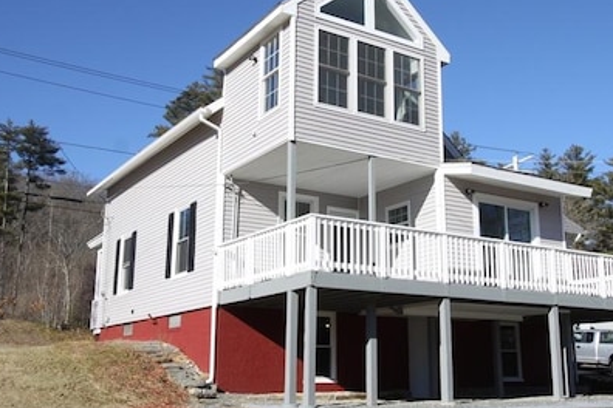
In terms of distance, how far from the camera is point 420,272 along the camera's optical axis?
45.4 feet

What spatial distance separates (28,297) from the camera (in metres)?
44.2

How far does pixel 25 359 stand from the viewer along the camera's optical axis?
15011mm

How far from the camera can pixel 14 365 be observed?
14487mm

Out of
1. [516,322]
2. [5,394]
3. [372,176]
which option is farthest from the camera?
[516,322]

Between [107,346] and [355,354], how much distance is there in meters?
5.57

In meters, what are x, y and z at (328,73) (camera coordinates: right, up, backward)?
(0.50, 2.87, -15.75)

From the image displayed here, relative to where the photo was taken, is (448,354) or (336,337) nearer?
(448,354)

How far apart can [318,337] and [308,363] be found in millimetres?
4519

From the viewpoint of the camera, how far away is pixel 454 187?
17.2 metres

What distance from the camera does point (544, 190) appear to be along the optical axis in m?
18.6

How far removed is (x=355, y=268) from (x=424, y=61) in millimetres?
6617

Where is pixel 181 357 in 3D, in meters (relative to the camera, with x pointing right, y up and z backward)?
(-2.78, -3.46, -16.36)

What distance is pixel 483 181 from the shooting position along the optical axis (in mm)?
17491

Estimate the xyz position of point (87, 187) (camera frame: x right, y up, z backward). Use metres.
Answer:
(-15.72, 1.18, -52.85)

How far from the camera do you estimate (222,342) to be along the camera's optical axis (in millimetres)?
15359

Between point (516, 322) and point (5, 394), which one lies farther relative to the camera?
point (516, 322)

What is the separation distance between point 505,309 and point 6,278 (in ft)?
126

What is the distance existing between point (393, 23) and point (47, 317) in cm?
2972

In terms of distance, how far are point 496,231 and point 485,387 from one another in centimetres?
423

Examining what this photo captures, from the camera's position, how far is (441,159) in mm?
17070

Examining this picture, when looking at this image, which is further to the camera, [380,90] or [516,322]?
[516,322]

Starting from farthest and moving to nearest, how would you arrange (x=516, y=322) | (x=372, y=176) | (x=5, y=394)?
(x=516, y=322), (x=372, y=176), (x=5, y=394)
